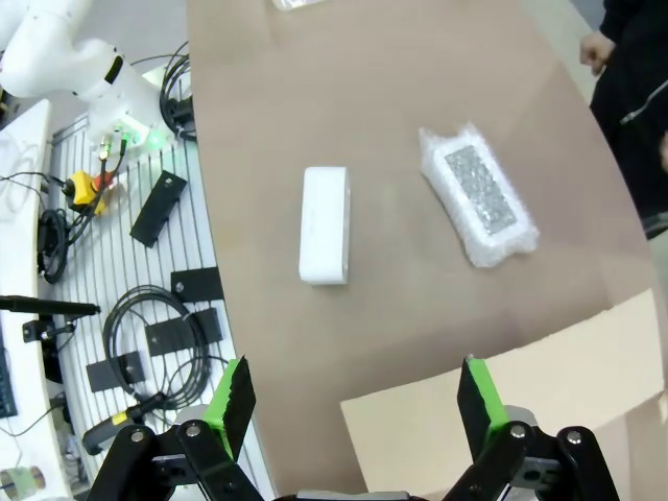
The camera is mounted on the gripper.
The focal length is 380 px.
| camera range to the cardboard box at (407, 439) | 31.5 centimetres. |
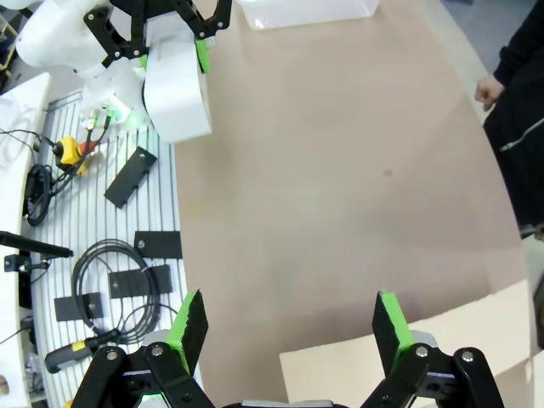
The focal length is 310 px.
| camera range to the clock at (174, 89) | 22.5 centimetres. |
